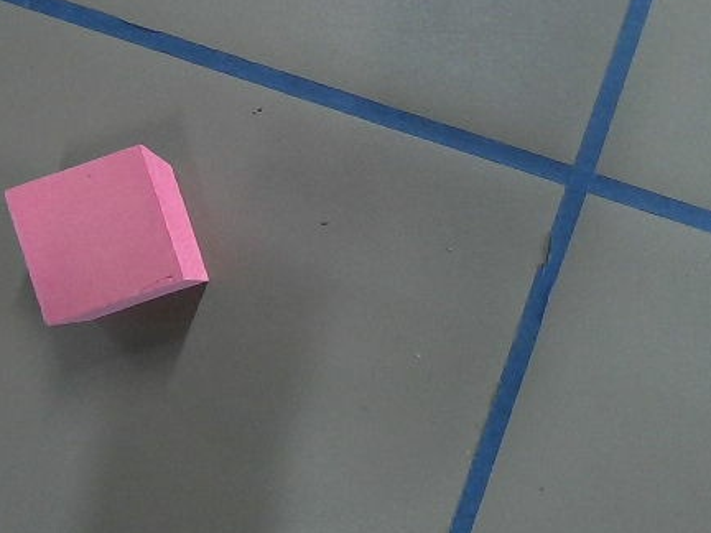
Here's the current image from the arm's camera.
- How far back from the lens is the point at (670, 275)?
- 37.3 cm
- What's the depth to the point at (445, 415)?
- 36.9 cm
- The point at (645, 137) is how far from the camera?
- 37.5 cm
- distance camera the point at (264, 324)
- 36.9 cm
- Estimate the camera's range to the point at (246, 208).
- 37.0 cm
